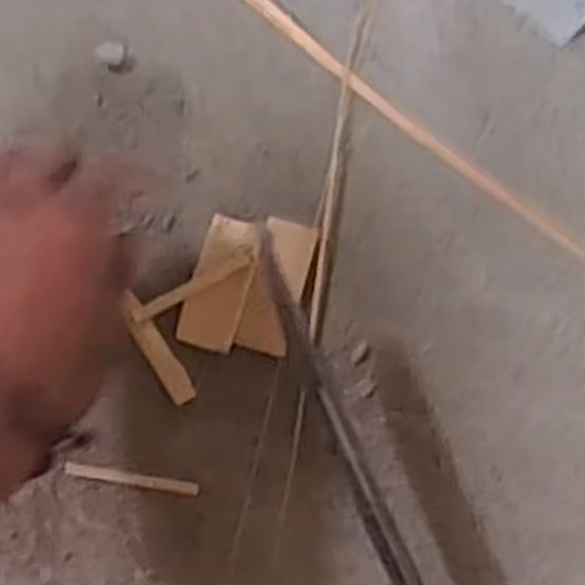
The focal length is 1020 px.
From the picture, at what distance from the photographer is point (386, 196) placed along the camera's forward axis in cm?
52.0

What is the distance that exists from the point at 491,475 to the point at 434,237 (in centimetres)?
12.1

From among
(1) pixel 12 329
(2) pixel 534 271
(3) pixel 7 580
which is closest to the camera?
(1) pixel 12 329

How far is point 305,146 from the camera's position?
52.3 cm

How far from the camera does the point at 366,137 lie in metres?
0.526

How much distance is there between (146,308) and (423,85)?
0.185 meters

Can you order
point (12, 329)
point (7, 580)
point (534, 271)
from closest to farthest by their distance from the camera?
point (12, 329), point (7, 580), point (534, 271)

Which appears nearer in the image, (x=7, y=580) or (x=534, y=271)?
(x=7, y=580)

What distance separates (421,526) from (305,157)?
19.1 centimetres

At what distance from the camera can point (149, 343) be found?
0.477 meters

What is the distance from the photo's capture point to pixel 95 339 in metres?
0.369

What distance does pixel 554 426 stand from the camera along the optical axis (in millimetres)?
512

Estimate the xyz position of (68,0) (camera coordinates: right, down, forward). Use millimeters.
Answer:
(-113, -145, 518)

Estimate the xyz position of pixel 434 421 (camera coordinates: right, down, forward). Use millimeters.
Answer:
(69, 63, 500)

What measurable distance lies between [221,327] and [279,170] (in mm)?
88

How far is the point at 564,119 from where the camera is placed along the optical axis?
550mm

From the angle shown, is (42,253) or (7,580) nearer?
(42,253)

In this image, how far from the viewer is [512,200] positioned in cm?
53.2

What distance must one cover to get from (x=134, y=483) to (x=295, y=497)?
7.7cm

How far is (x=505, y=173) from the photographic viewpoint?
0.536m

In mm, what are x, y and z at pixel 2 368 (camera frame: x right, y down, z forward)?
(-99, 26, 339)

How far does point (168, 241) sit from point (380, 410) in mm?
131
